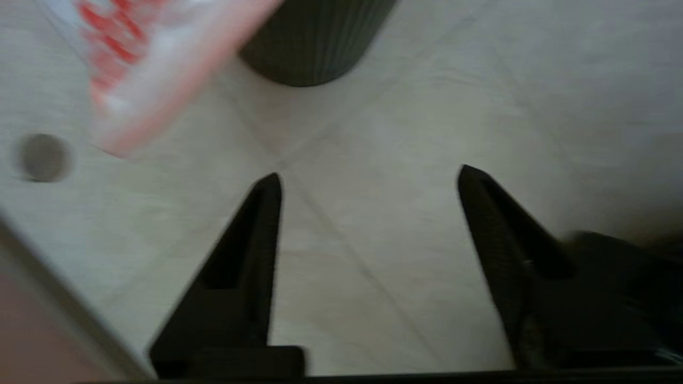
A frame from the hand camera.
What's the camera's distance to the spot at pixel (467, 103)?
About 45.8 cm
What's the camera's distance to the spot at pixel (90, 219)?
About 43.5 cm
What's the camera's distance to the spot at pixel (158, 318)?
About 45.3 cm
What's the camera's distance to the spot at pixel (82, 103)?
About 42.5 cm
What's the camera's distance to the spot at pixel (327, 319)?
About 46.6 cm
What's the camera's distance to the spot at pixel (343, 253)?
About 46.1 cm
